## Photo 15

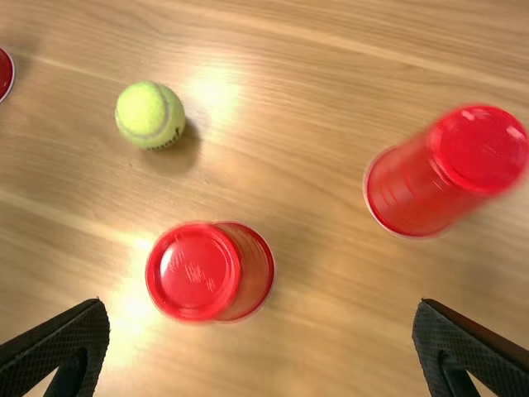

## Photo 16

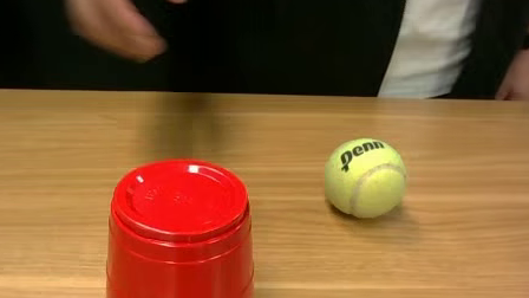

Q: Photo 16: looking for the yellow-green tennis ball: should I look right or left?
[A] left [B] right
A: B
